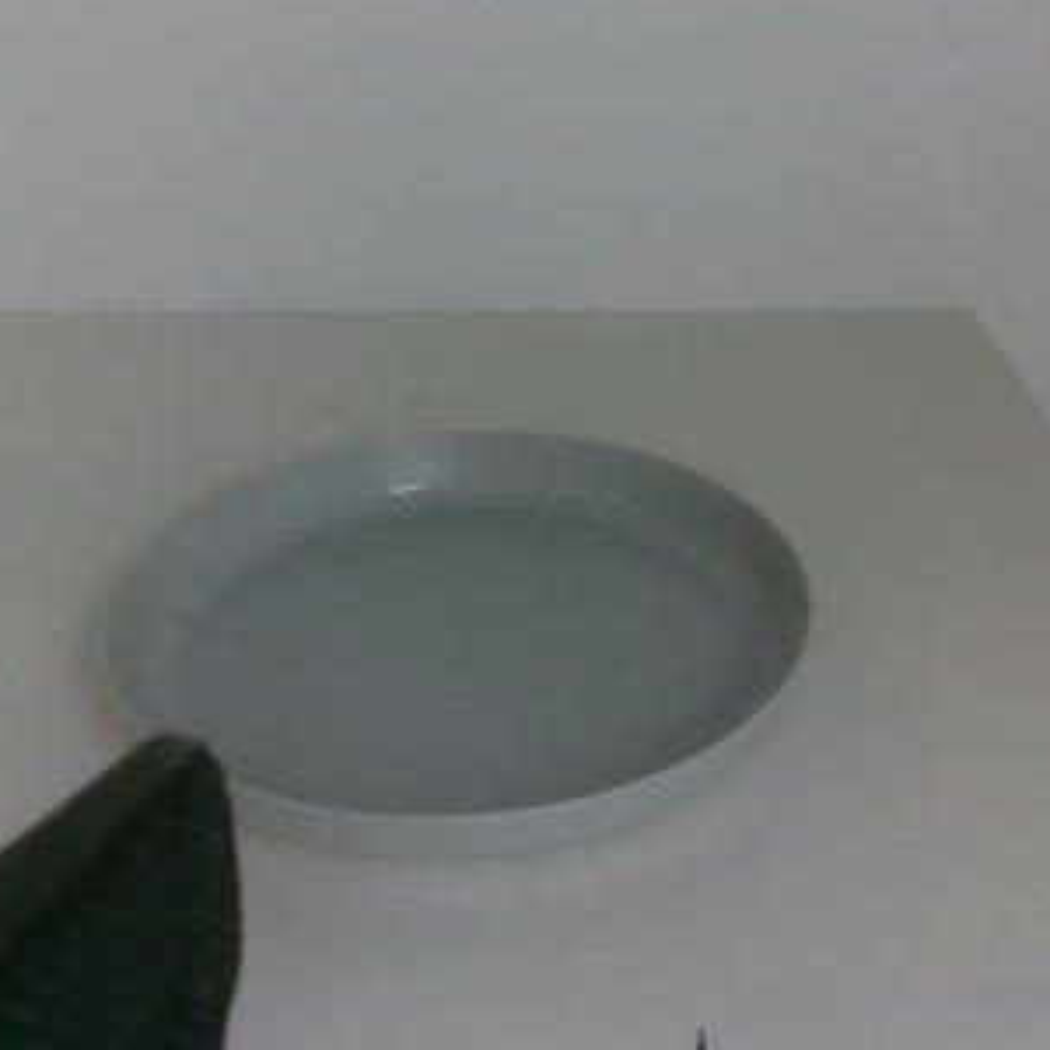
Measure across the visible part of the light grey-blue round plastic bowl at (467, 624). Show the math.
Actual size ≈ 18.1 cm
Edges: (106, 645), (799, 645)
Apparent size = 799 - 106 = 693 px
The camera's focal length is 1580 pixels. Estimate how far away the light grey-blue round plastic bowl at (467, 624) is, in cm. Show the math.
Depth = focal length * actual size / apparent size = 1580 * 18.1 / 693 = 41.3 cm
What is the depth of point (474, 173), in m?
0.619
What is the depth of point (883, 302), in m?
0.657
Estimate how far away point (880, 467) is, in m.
0.533
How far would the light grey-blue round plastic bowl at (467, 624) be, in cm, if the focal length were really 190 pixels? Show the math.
Depth = focal length * actual size / apparent size = 190 * 18.1 / 693 = 5.0 cm
